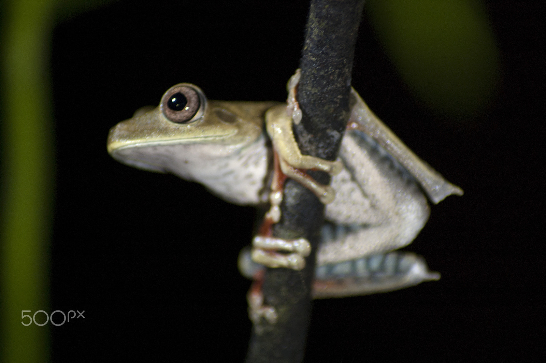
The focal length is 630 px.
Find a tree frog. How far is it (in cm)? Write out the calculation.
Pixel: (252, 179)
Endpoints: (134, 114), (437, 275)
Size in the image = √((437 - 134)² + (275 - 114)²) = 343 px
Real size ≈ 4.9 cm
Distance = focal length · real size / size in the image = 630 · 4.9 / 343 = 9.0 cm
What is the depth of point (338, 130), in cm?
7.5
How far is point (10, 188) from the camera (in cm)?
12.4
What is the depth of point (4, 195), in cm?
12.3
